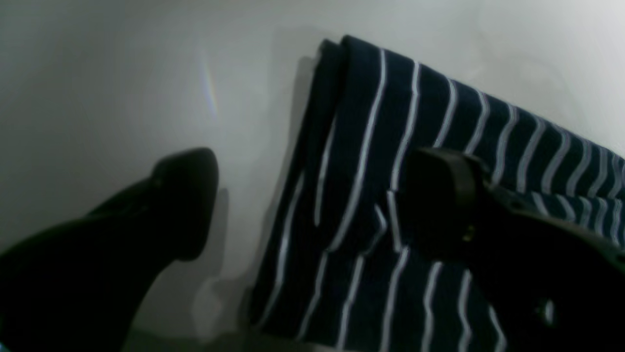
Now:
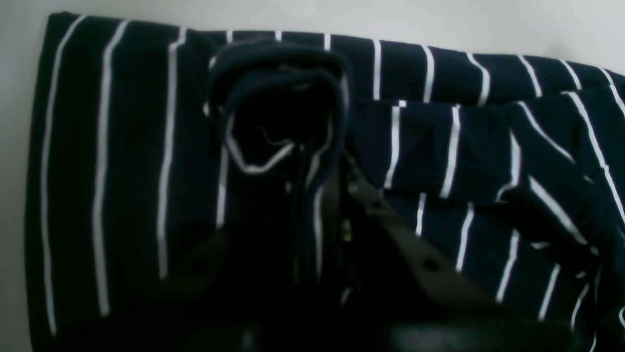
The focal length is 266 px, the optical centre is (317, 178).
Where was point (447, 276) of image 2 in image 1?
on the gripper
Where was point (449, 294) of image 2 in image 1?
on the gripper
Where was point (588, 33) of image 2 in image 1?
out of view
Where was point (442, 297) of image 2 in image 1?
on the gripper
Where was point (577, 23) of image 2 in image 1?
out of view
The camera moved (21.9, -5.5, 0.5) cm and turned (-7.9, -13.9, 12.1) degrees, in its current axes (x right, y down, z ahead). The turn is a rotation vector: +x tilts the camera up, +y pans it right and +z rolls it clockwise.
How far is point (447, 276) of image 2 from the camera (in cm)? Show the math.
Match in image 1: it moves with the camera, so can't triangulate
Depth by eye ≈ 6.0 cm
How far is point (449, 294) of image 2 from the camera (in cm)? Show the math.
Match in image 1: it moves with the camera, so can't triangulate
Depth by eye ≈ 5.5 cm
